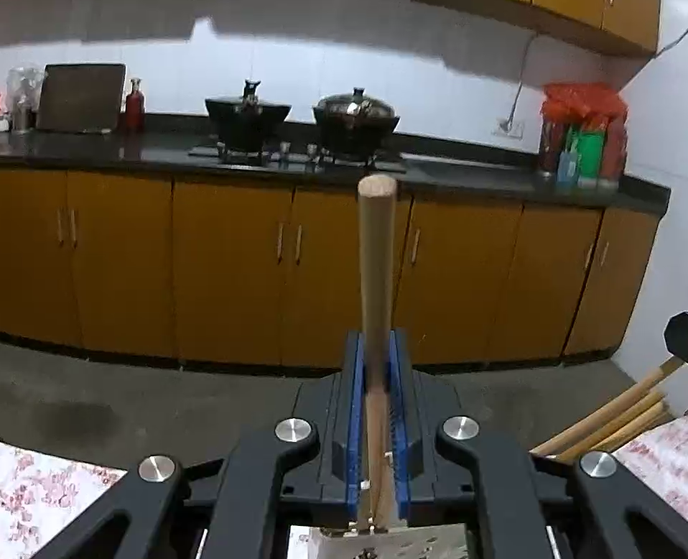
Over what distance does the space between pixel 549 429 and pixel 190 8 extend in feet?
7.14

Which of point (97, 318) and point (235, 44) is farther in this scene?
point (235, 44)

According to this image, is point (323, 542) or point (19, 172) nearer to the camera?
point (323, 542)

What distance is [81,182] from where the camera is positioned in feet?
3.99

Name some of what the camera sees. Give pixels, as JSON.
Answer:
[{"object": "upright round wooden handle", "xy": [376, 268]}]

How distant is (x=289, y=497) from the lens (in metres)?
0.07

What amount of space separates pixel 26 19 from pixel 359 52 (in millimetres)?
1620

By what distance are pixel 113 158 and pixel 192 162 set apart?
27.0cm

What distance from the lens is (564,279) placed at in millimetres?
1606

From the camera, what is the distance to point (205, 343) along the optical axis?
1.51 meters

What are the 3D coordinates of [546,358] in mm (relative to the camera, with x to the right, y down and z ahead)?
(880, 363, 1785)

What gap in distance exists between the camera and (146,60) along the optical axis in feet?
5.20

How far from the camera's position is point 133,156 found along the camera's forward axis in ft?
4.16

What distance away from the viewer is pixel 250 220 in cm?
135.0

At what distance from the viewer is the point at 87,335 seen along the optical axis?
1.44 metres

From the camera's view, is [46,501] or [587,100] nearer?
[46,501]

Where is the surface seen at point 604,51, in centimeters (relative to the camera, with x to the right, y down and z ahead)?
(130.1, -112.0, 172.4)

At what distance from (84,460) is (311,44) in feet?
5.72
